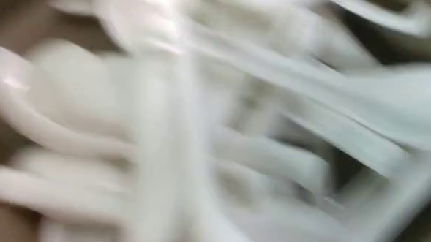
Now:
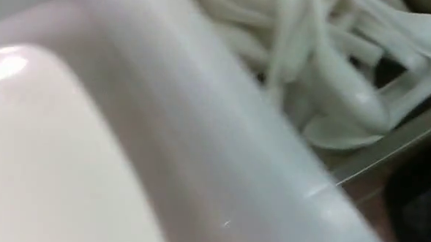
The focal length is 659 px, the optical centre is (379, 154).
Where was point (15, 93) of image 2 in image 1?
out of view
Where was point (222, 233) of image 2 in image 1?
out of view
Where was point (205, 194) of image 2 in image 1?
out of view
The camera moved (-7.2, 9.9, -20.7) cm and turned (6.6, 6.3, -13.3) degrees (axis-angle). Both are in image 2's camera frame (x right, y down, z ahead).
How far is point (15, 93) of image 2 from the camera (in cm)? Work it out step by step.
Match in image 1: out of view, so can't triangulate
Depth by eye ≈ 42.7 cm
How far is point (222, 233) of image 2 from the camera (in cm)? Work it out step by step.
Match in image 1: out of view, so can't triangulate
Depth by eye ≈ 44.4 cm
